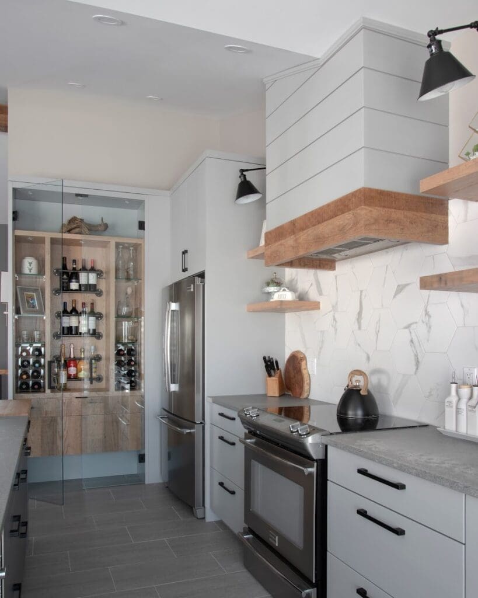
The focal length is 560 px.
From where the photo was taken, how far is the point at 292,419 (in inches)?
106

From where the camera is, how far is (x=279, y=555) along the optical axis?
2.59 metres

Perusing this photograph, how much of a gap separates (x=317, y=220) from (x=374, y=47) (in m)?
0.82

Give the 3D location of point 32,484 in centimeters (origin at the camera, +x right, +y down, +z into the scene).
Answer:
(-160, 144, 432)

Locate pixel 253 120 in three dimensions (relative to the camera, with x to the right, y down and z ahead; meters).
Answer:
(0.12, -1.47, 4.58)

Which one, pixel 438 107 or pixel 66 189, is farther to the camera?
pixel 66 189

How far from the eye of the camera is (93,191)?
4648 mm

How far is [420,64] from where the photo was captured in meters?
2.61

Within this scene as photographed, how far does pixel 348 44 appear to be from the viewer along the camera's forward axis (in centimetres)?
261

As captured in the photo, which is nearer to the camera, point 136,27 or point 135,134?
point 136,27

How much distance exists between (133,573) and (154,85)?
3.23 meters

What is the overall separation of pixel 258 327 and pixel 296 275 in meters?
0.45

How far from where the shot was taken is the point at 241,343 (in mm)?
3875

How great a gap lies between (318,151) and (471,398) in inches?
54.5

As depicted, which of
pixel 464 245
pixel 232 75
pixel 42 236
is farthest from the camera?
pixel 42 236

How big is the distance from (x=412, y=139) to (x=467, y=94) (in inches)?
12.4

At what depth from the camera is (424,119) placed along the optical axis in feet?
8.42

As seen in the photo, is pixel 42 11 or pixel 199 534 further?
pixel 199 534

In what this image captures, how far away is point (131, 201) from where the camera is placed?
478cm

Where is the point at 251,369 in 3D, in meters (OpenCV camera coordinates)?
(0.09, 0.49, 3.90)

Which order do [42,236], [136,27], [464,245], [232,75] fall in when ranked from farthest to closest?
[42,236] → [232,75] → [136,27] → [464,245]

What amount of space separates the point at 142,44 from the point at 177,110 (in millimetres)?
1637

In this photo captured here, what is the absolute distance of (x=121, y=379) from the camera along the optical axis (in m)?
4.71
